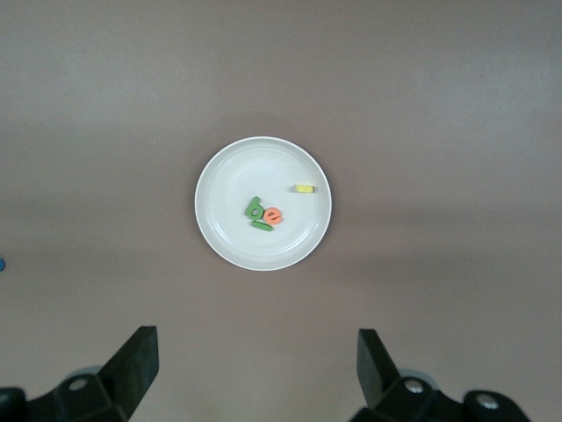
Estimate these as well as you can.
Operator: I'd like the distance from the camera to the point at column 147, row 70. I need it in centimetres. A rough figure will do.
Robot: Maybe 47 cm.
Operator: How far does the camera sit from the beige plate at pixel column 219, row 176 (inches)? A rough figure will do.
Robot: Roughly 19 in from the viewpoint.
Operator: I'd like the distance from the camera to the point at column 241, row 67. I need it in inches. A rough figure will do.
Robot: Roughly 19 in.
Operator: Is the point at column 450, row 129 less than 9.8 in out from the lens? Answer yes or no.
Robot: no
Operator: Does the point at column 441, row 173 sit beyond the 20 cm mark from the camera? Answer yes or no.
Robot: yes
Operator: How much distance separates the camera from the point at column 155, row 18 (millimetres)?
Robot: That's 460 mm.
